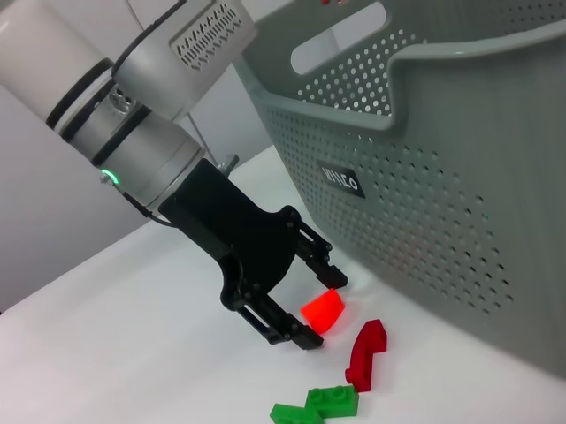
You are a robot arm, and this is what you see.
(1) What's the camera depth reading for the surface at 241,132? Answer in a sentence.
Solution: The depth of the surface at 241,132 is 83.7 centimetres.
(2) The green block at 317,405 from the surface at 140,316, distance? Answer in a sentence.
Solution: As the crow flies, the green block at 317,405 to the surface at 140,316 is 26.1 centimetres.
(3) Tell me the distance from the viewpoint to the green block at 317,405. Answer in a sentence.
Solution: The camera depth at the green block at 317,405 is 33.7 centimetres.
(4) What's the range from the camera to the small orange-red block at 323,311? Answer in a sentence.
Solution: The range from the camera to the small orange-red block at 323,311 is 40.3 centimetres.
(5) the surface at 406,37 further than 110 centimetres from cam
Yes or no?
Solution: No.
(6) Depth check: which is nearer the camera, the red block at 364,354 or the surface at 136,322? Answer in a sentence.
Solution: Of the red block at 364,354 and the surface at 136,322, the camera is closer to the red block at 364,354.
